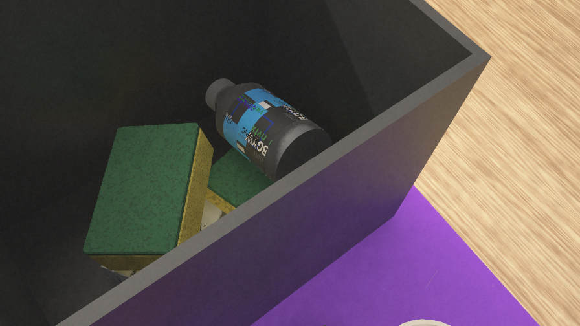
[request] From the camera, how far is the surface at [172, 116] in millimeters? Number only.
[reply] 480
[request] Kindly provide the distance between the bottle at [265, 127] and the sponge at [149, 195]. (Unit: millimeters) Number only.
[reply] 98
[request] Which of the two, the sponge at [149, 195] or the surface at [264, 50], is further from the camera?
[reply] surface at [264, 50]
